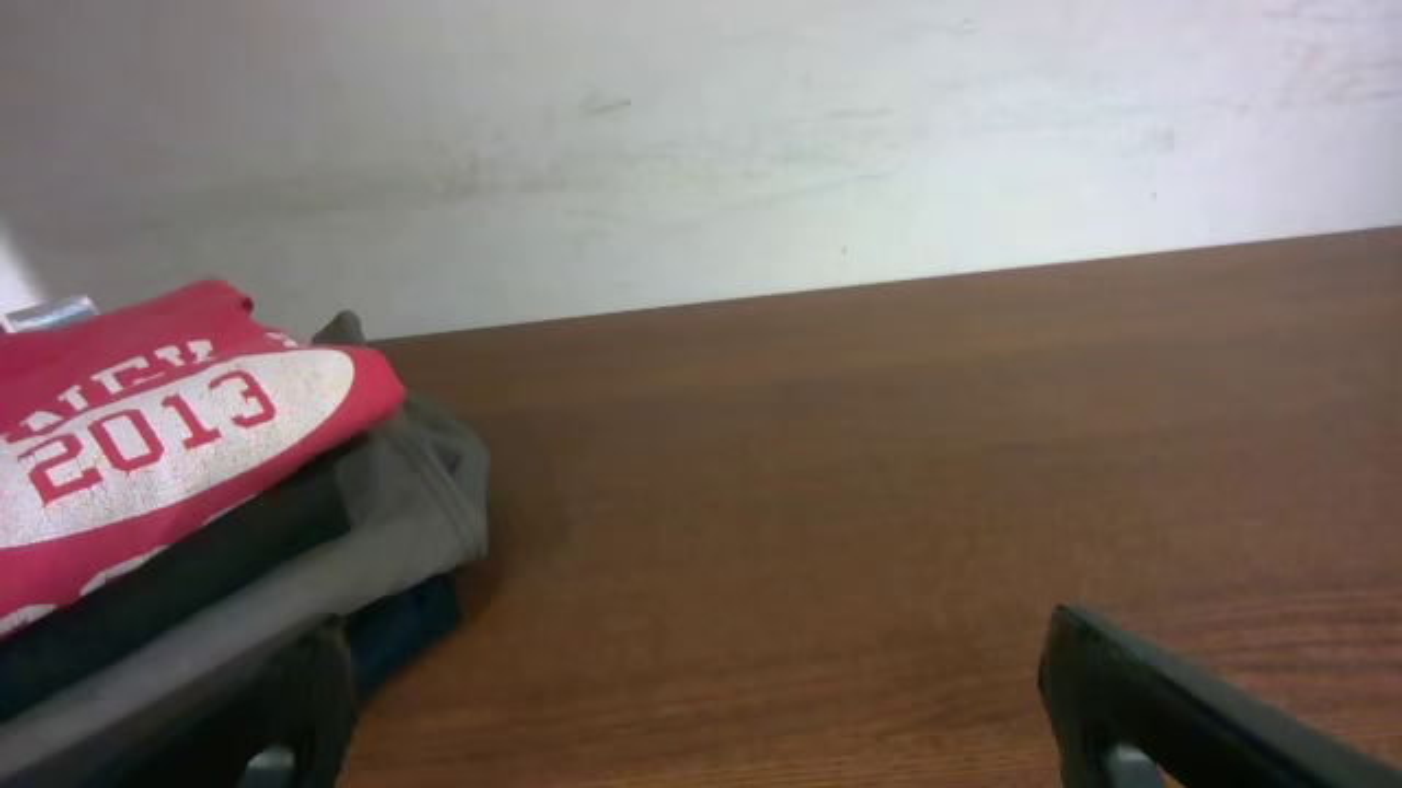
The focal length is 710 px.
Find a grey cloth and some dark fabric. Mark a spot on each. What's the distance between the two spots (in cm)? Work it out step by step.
Grey cloth: pixel (410, 480), depth: about 32.6 cm
Dark fabric: pixel (95, 631), depth: about 24.6 cm
Difference across the image: about 8.9 cm
Depth difference = 32.6 - 24.6 = 8.0 cm
Distance = sqrt(difference across the image^2 + depth difference^2) = sqrt(8.9^2 + 8.0^2) = 12.0 cm
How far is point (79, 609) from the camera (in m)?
0.25
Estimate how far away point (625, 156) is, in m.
0.56
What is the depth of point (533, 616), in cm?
32.8
